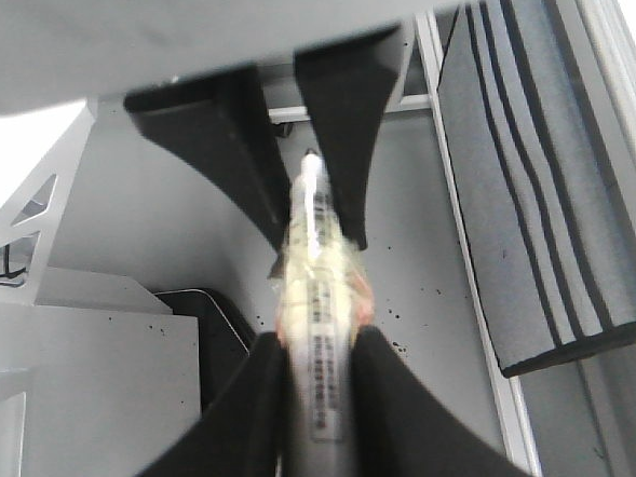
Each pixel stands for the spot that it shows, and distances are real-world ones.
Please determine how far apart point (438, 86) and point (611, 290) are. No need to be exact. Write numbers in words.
forty-two centimetres
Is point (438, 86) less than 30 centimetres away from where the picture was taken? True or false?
false
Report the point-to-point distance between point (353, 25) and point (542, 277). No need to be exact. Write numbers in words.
forty-two centimetres
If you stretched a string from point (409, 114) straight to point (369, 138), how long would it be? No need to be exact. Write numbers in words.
one hundred thirteen centimetres
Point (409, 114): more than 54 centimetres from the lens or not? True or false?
true
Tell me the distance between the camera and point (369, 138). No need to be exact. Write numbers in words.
twelve centimetres
